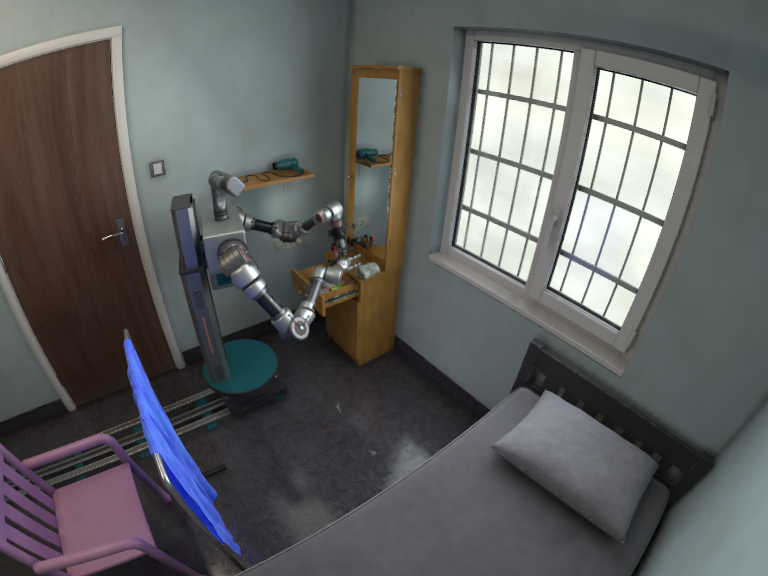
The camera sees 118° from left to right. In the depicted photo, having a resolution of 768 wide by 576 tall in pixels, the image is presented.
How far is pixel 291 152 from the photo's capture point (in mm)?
2049

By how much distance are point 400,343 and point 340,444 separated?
0.822m

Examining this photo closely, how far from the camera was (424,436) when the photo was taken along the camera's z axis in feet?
6.297

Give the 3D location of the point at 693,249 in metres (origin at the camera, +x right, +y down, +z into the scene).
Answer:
(1.016, -0.126, 0.922)

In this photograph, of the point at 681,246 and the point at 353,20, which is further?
the point at 353,20

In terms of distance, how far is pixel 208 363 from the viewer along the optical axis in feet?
5.658

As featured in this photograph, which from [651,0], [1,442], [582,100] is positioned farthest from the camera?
[1,442]

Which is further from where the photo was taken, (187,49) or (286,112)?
(286,112)

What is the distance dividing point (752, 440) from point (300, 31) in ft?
8.928

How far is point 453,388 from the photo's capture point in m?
2.134

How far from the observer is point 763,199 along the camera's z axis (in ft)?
2.219

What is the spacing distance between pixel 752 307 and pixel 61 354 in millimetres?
3185

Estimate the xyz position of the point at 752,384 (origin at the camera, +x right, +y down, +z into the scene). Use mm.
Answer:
(1278, 335, 806)

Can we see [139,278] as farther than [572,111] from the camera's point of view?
Yes

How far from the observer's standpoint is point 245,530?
1.366m

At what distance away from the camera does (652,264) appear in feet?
3.645

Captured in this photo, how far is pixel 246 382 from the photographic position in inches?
72.31

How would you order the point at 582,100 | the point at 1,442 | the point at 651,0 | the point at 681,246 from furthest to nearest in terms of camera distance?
the point at 1,442 → the point at 582,100 → the point at 681,246 → the point at 651,0

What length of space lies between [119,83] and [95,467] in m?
1.949

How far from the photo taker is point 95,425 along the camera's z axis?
1670 millimetres

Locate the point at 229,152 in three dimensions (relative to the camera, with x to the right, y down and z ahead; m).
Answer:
(-0.836, -0.733, 1.806)

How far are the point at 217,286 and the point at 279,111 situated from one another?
3.469 feet

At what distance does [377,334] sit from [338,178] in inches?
40.99
